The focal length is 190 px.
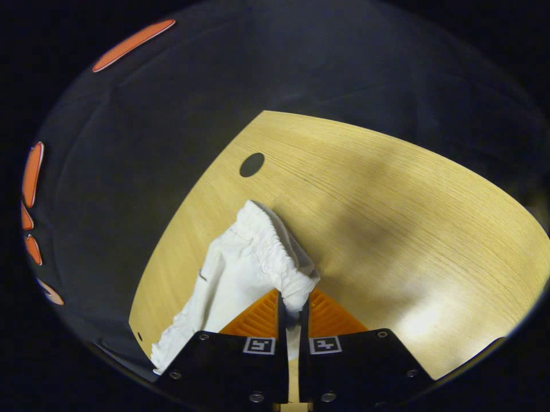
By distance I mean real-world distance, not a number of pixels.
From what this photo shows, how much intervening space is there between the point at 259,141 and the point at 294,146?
0.094 m

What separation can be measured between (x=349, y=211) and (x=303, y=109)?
0.368 metres

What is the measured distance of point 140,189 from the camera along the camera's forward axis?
0.308 metres

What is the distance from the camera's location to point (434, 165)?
14.2cm

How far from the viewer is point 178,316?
226mm

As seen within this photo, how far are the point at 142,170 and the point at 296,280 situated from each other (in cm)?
35.9

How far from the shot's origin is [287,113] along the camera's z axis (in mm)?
351

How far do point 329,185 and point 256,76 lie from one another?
341 mm

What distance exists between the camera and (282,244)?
154 millimetres

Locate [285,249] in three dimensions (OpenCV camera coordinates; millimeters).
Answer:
(8, 42, 150)

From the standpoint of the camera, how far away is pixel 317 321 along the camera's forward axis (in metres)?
0.085

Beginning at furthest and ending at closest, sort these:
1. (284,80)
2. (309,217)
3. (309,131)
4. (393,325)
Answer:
(284,80), (309,131), (309,217), (393,325)

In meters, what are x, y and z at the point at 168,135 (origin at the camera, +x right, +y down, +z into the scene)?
(-0.212, -0.156, 0.290)

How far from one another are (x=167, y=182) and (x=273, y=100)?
328mm

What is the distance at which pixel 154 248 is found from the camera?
402 millimetres

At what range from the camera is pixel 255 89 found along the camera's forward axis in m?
0.339

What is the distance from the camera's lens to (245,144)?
36.6cm

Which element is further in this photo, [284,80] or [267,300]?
[284,80]

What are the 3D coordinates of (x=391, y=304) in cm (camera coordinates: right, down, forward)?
(9.8, 9.7, 11.3)

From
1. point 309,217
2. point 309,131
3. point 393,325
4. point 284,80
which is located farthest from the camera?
point 284,80

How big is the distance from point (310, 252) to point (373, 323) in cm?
10.5

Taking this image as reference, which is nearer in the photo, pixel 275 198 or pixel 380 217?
pixel 380 217

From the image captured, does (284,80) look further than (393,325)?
Yes
